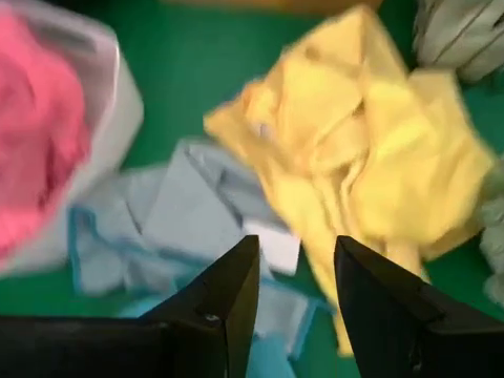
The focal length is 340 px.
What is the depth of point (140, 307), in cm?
25.3
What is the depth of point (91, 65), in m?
0.31
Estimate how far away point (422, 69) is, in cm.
31.4
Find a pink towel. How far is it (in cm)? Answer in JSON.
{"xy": [2, 103], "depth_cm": 24.5}
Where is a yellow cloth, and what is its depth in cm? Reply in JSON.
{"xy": [348, 129], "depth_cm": 26.2}
